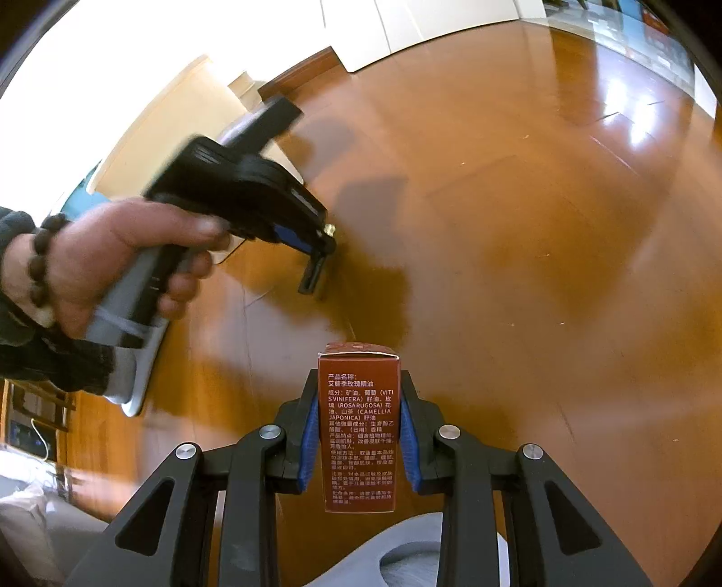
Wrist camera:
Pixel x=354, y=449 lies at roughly 0.099 metres from the camera.
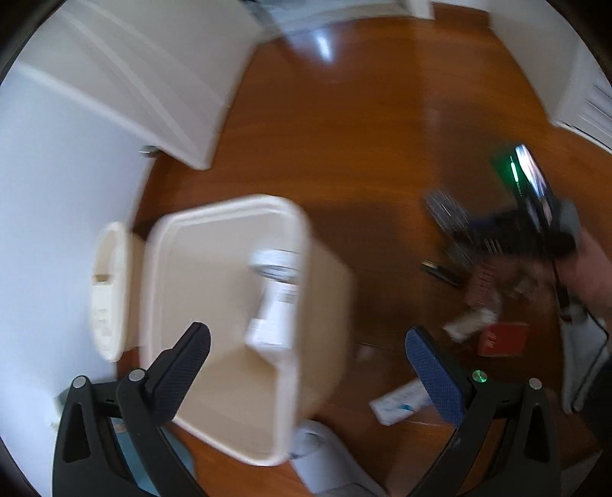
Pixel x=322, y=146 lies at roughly 0.522 metres from the camera.
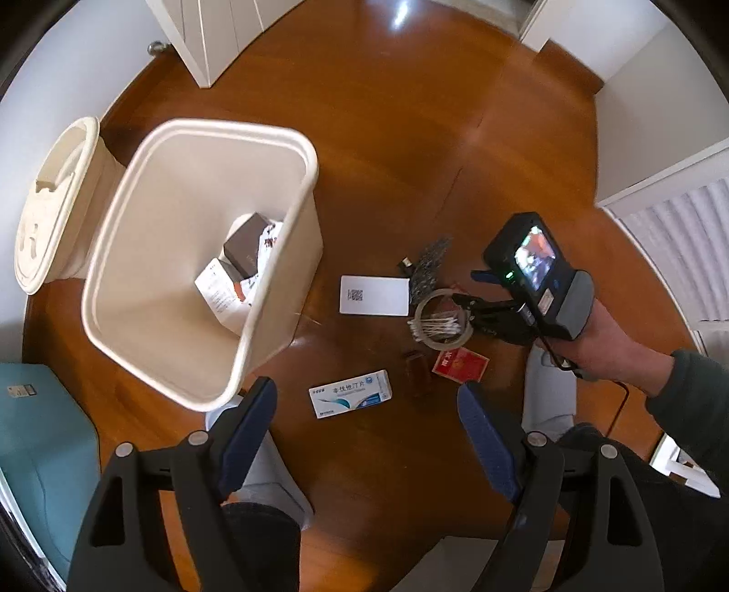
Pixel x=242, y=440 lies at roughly 0.078 metres from the camera.
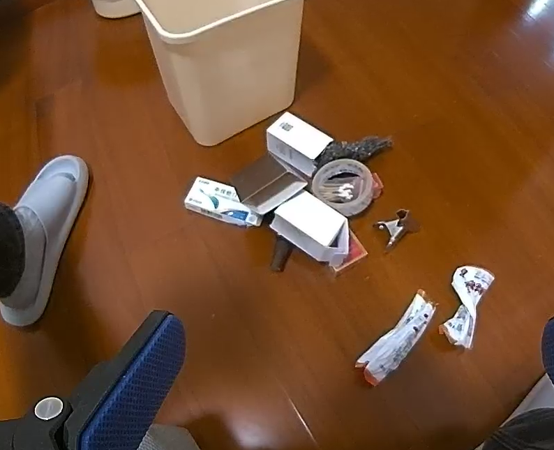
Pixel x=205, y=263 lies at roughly 0.641 metres from the camera.
